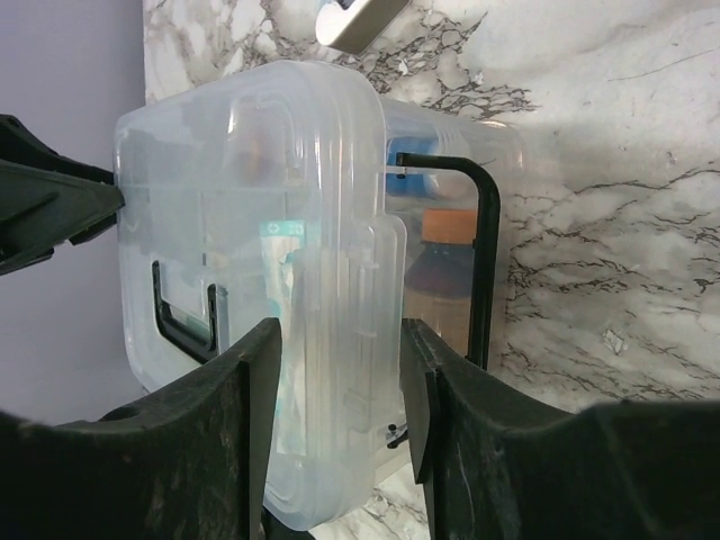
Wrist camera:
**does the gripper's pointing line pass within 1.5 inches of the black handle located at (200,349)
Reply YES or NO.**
NO

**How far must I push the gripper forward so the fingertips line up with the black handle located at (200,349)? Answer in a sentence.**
In the pointing direction, the distance still to close between the jaws and the black handle located at (200,349) is 0.9 inches.

